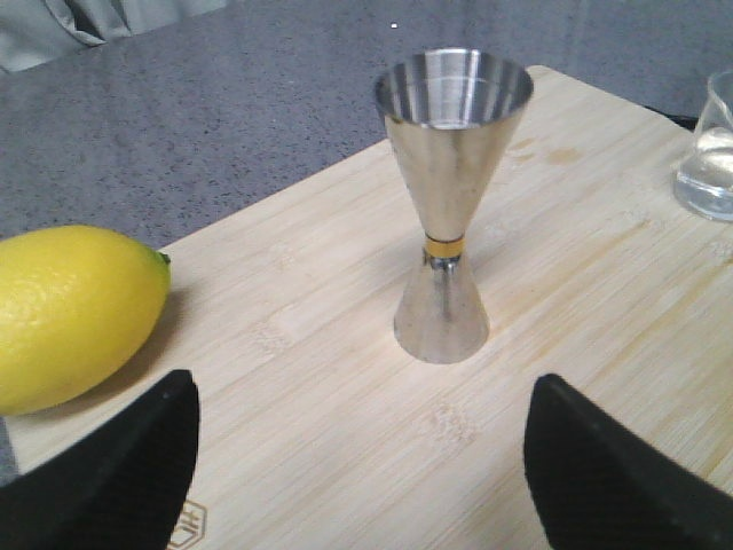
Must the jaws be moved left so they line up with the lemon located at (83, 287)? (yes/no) Yes.
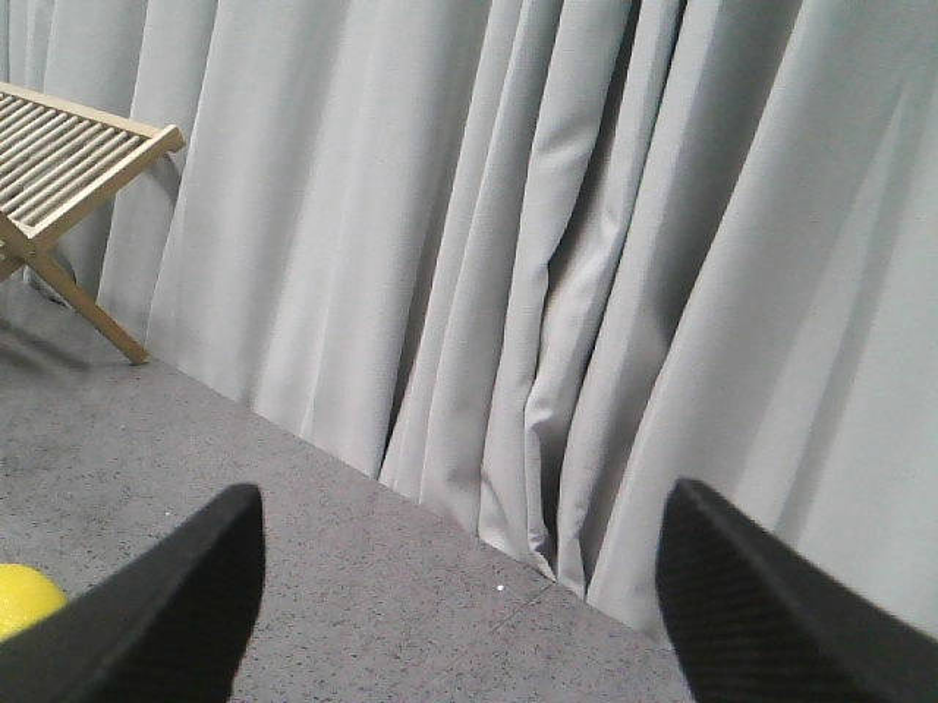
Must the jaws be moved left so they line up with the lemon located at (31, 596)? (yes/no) Yes.
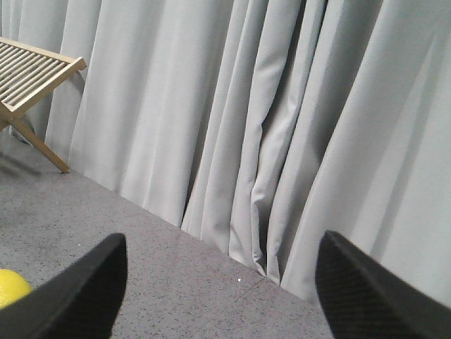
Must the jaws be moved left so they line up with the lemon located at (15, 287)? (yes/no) Yes.
